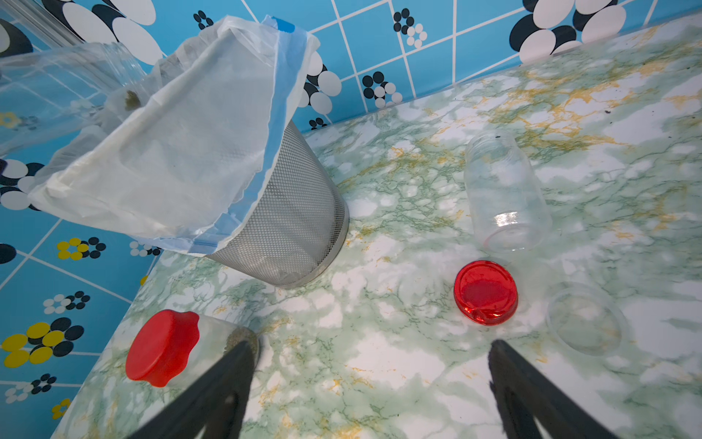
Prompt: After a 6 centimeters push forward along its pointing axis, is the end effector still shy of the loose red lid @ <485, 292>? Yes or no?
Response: yes

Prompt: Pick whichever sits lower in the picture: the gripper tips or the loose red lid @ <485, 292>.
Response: In the picture, the gripper tips appear lower than the loose red lid @ <485, 292>.

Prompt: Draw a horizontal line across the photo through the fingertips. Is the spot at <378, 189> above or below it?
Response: In the photo, the spot at <378, 189> is above the fingertips.

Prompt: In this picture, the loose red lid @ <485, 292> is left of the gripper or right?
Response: I'm going with right.

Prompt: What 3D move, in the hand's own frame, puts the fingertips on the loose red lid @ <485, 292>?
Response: It's 12.9 centimeters right, 10.0 centimeters down and 14.1 centimeters forward in the gripper's frame.

